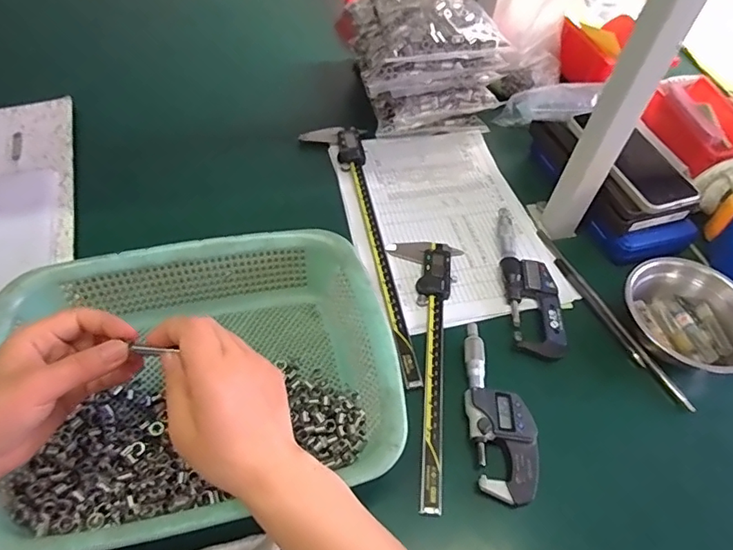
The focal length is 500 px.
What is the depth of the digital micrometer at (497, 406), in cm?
45.0
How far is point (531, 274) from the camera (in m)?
0.530
